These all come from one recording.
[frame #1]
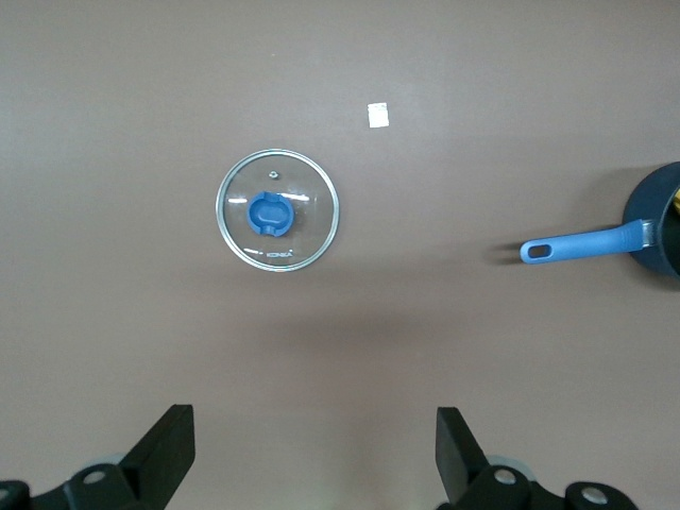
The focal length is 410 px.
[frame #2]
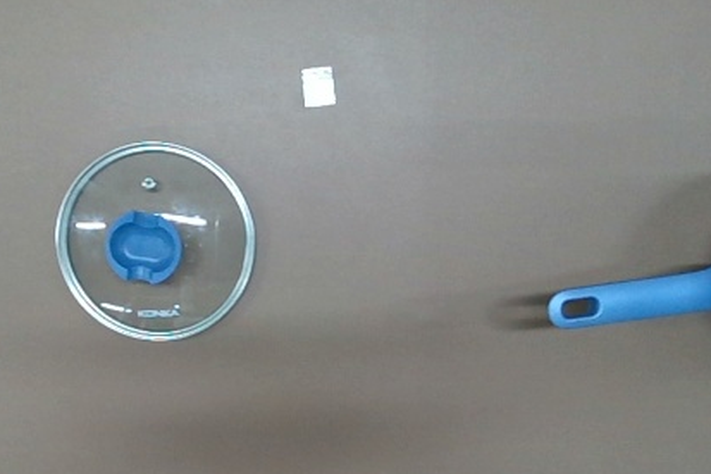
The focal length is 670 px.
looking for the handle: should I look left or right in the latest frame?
right
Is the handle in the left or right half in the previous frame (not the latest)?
right
